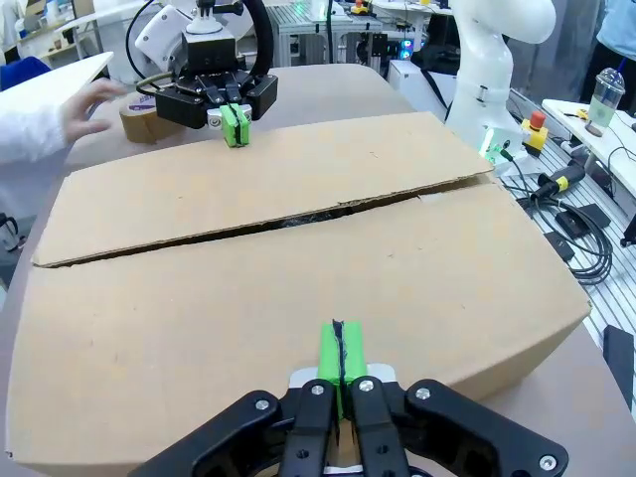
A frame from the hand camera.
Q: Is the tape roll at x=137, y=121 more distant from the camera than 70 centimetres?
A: no
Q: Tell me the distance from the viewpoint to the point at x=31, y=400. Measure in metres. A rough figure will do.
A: 0.13
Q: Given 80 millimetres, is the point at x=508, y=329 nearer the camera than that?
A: no
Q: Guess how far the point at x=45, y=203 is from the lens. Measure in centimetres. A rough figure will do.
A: 41
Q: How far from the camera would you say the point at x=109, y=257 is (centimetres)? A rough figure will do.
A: 21
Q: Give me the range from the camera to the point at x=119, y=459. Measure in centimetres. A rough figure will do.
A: 12
